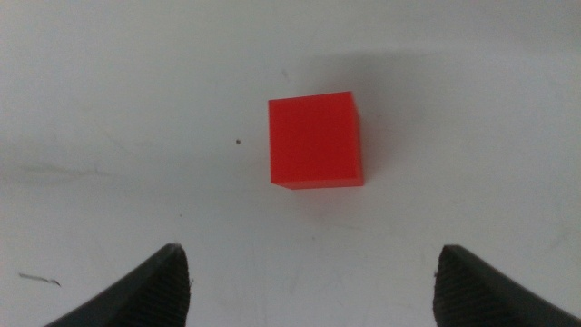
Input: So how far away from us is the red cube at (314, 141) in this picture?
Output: 22.5 cm
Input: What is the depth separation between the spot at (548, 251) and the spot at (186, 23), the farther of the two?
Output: 7.7 cm
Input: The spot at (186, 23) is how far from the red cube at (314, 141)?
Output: 17.0 cm
